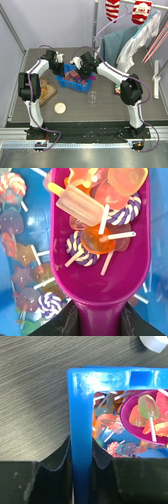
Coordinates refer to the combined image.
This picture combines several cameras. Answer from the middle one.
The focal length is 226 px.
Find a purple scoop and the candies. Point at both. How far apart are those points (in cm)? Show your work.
Purple scoop: pixel (99, 284), depth ≈ 13.2 cm
Candies: pixel (12, 215), depth ≈ 19.8 cm
Difference in the image plane ≈ 9.8 cm
Depth difference = 19.8 - 13.2 = 6.6 cm
Total distance = √(difference in the image plane² + depth difference²) = √(9.8² + 6.6²) = 11.8 cm
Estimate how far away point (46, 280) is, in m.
0.209
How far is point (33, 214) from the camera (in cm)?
20.2
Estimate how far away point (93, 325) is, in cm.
11.7
